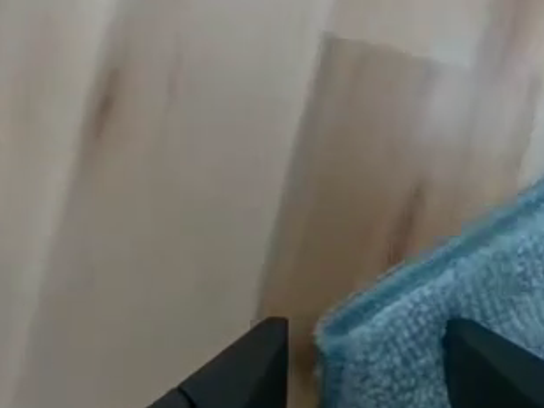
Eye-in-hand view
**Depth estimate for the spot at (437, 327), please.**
about 10.0 cm

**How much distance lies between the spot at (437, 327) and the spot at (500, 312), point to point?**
about 1.2 cm

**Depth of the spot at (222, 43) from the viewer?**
about 11.6 cm

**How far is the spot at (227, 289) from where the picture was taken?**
about 11.3 cm

